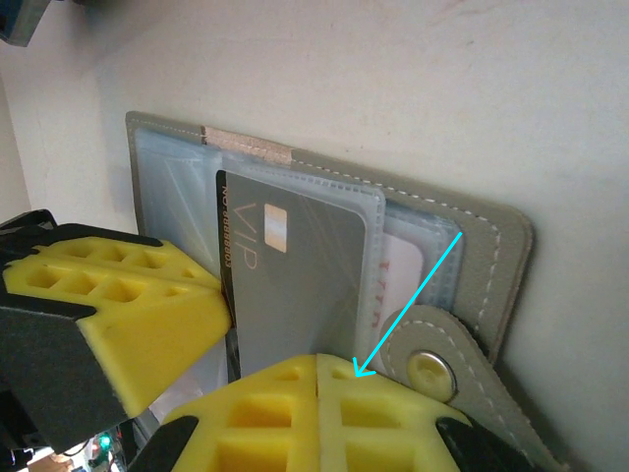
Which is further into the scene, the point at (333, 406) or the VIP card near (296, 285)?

The VIP card near (296, 285)

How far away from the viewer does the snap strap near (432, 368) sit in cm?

~7.1 centimeters

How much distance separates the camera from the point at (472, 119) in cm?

~6.4 centimeters

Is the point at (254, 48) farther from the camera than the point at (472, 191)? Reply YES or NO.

YES

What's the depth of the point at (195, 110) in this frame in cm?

~13.4 centimeters

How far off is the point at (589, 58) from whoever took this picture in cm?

~5.1 centimeters

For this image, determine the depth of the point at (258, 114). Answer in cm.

~10.8 centimeters

